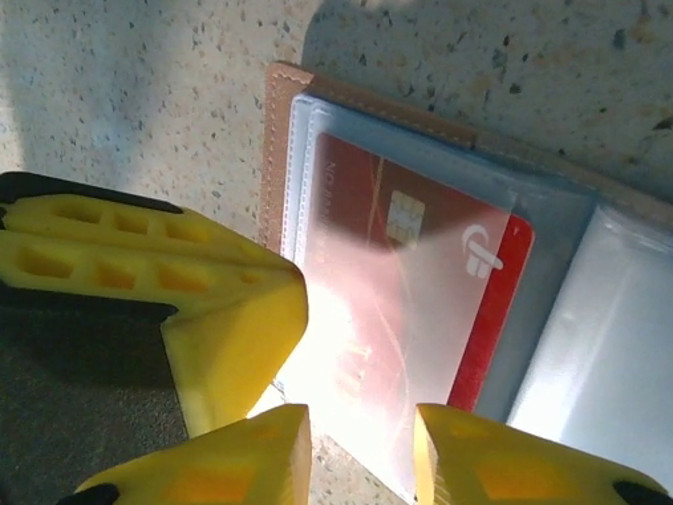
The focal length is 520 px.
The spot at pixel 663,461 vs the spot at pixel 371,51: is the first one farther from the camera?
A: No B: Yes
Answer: A
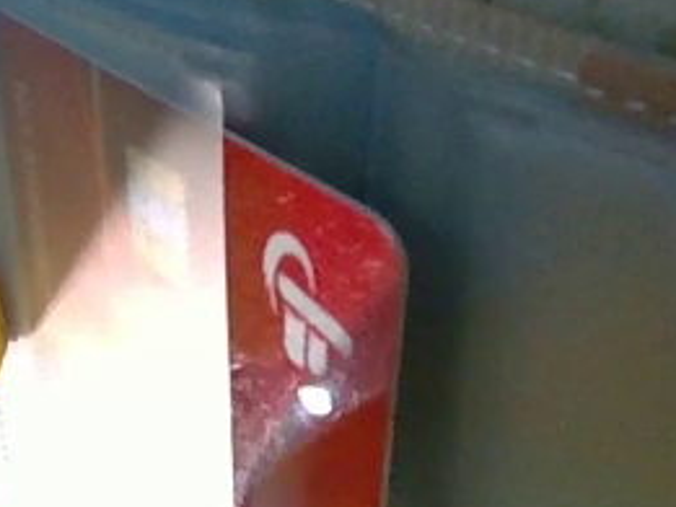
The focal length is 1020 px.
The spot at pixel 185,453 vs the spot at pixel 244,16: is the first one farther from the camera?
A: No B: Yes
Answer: B
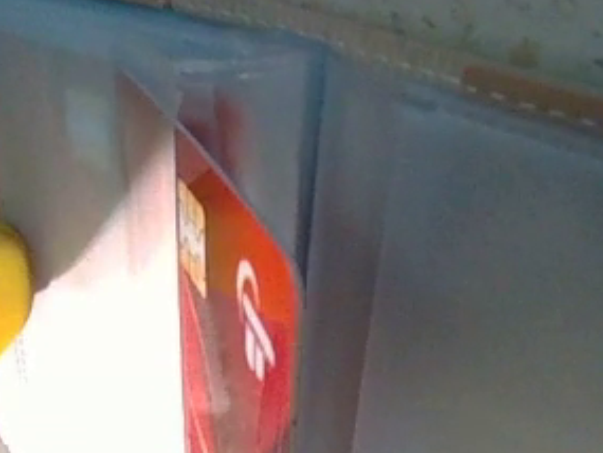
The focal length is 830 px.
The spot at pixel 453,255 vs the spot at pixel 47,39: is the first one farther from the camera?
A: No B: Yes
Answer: A
